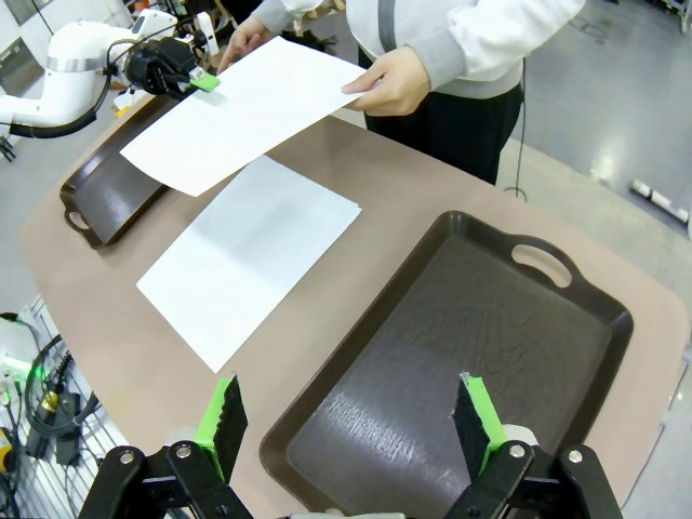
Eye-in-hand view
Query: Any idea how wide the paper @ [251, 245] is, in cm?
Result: 29.4 centimeters.
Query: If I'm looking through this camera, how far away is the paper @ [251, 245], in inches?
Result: 21.3 inches.
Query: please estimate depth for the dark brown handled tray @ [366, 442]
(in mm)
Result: 395 millimeters.
